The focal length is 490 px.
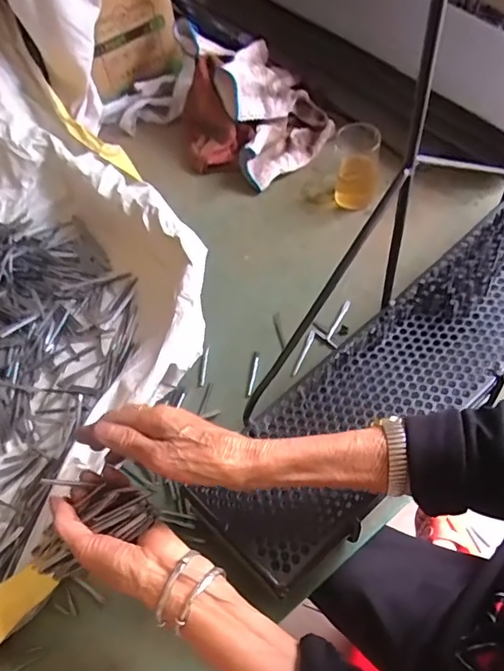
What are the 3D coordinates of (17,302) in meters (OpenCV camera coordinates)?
(-0.303, -0.023, 0.709)

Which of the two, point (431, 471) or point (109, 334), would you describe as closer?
point (431, 471)

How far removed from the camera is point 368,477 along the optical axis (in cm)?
36.0

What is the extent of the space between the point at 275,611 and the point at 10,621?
0.255 meters

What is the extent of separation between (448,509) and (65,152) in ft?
2.257

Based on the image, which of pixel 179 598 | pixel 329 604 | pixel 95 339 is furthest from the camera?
pixel 95 339

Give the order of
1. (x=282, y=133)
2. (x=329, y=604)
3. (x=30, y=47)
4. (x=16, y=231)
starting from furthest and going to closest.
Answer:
(x=30, y=47) → (x=282, y=133) → (x=16, y=231) → (x=329, y=604)

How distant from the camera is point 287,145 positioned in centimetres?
84.6

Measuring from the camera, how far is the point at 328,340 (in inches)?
24.43

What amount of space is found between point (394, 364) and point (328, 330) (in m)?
0.144

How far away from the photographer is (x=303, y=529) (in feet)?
1.390

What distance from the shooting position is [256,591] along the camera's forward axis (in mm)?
452

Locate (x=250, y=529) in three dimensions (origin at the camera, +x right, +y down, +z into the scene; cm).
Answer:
(-0.1, 18.2, 42.3)

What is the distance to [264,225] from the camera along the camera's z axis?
0.766 meters

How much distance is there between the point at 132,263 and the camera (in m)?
0.732

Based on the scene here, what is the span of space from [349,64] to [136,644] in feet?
2.775

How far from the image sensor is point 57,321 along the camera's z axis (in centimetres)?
68.9

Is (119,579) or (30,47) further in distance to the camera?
(30,47)

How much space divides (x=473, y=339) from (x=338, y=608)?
32.2cm

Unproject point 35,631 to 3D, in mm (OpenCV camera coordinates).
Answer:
(-220, 301, 446)

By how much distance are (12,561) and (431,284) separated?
20.75 inches

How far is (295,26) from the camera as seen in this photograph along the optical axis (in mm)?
932
